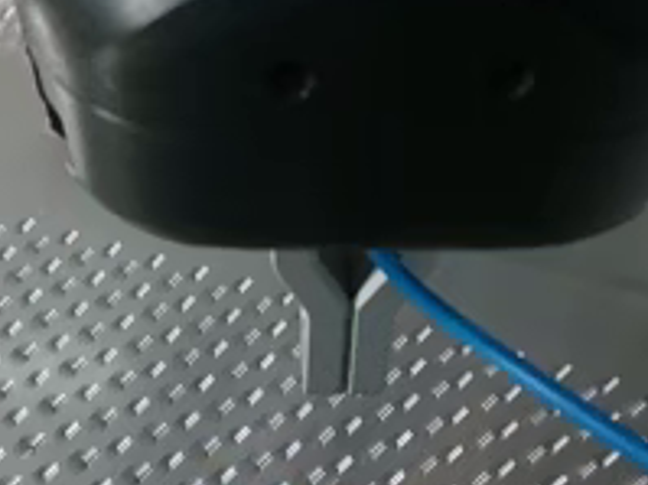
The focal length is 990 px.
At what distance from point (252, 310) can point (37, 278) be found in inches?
3.60

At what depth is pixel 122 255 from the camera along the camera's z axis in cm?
42.9

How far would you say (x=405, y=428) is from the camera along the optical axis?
38.3cm

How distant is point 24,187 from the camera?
45.2cm

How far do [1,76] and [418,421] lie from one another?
0.287 meters

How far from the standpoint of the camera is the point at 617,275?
474 mm

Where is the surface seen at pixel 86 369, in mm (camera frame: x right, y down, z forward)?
(-93, 49, 379)

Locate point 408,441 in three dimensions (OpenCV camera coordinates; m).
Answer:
(0.033, 0.077, 0.382)

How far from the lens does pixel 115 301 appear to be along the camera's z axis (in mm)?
409

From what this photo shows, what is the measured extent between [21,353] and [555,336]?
0.226 metres

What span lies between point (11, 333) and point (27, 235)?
0.059 m

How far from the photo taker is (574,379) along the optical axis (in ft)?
1.376

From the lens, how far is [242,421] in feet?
1.222

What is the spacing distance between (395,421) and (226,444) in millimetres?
68

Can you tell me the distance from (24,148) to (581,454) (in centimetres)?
28.9

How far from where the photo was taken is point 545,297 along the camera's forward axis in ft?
1.490

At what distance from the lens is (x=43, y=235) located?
43.1cm

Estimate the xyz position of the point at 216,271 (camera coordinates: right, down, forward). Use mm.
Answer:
(-47, 13, 432)
